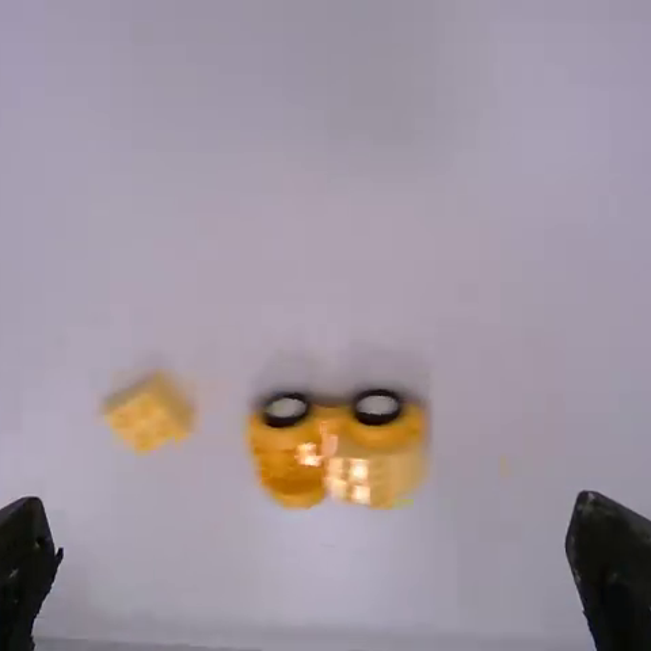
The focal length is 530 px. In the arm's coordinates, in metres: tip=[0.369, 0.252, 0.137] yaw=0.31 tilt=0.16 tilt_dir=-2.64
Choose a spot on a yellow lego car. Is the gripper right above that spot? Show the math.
Yellow lego car: pixel (354, 450)
Going straight down, the gripper lands at: (367, 236)
Gap right in the image ≈ -0.001 m
Gap up in the image ≈ -0.099 m
Image right, in the arm's axes = (cos(yaw), sin(yaw)) = (cos(0.31), sin(0.31)) = (0.952, 0.305)
Image up, in the arm's axes = (-sin(yaw), cos(yaw)) = (-0.305, 0.952)
Move = gap right * image right + gap up * image up = -0.001 * (0.952, 0.305) + (-0.099) * (-0.305, 0.952) = (0.029, -0.095) m
Target = tip + move = (0.369, 0.252) + (0.029, -0.095) = (0.398, 0.157) m
Length of the move = sqrt(0.029^2 + (-0.095)^2) = 0.099 m
Lined up (within 0.02 m)? 0.099 >= 0.02, so no
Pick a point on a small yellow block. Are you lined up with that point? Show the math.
Small yellow block: pixel (149, 412)
Going straight down, the gripper lands at: (367, 236)
Gap right in the image ≈ -0.112 m
Gap up in the image ≈ -0.095 m
Image right, in the arm's axes = (cos(yaw), sin(yaw)) = (cos(0.31), sin(0.31)) = (0.952, 0.305)
Image up, in the arm's axes = (-sin(yaw), cos(yaw)) = (-0.305, 0.952)
Move = gap right * image right + gap up * image up = -0.112 * (0.952, 0.305) + (-0.095) * (-0.305, 0.952) = (-0.078, -0.125) m
Target = tip + move = (0.369, 0.252) + (-0.078, -0.125) = (0.291, 0.127) m
Length of the move = sqrt((-0.078)^2 + (-0.125)^2) = 0.147 m
Lined up (within 0.02 m)? 0.147 >= 0.02, so no
